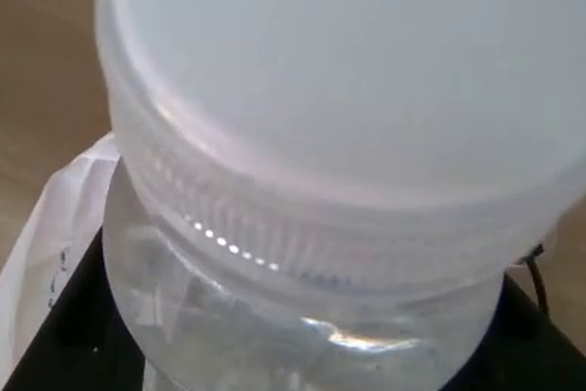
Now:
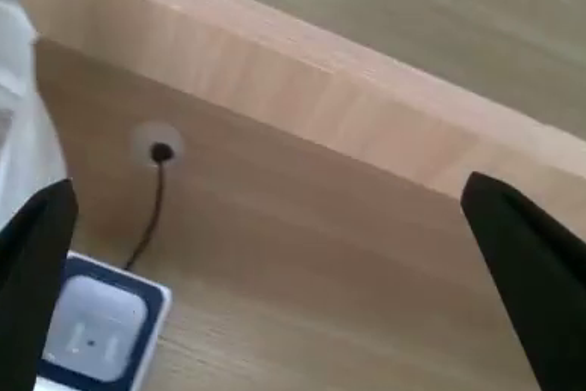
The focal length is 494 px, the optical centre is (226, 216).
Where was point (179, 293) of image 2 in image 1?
out of view
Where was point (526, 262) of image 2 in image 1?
on the gripper
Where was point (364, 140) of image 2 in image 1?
out of view
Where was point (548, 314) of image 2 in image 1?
on the gripper
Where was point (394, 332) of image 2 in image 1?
out of view
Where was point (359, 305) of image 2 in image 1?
out of view
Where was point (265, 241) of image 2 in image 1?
out of view
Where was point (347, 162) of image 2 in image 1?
out of view
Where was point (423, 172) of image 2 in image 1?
out of view
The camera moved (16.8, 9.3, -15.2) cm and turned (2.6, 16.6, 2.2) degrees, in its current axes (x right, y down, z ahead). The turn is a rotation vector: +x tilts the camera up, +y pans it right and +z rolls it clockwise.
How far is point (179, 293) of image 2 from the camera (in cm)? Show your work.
Same point in image 1: out of view, so can't triangulate
Depth by eye ≈ 45.7 cm
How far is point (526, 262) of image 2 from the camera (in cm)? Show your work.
Same point in image 1: it moves with the camera, so can't triangulate
Depth by eye ≈ 9.6 cm
